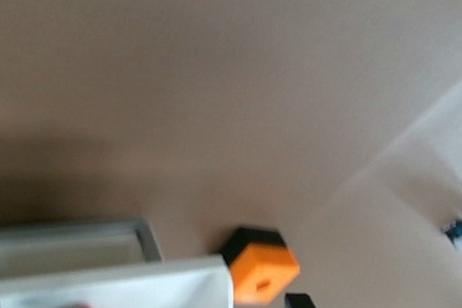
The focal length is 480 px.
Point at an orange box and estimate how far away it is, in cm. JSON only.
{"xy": [258, 265], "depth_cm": 58.3}
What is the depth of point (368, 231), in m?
0.73
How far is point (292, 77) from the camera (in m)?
0.47
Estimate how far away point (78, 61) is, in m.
0.39
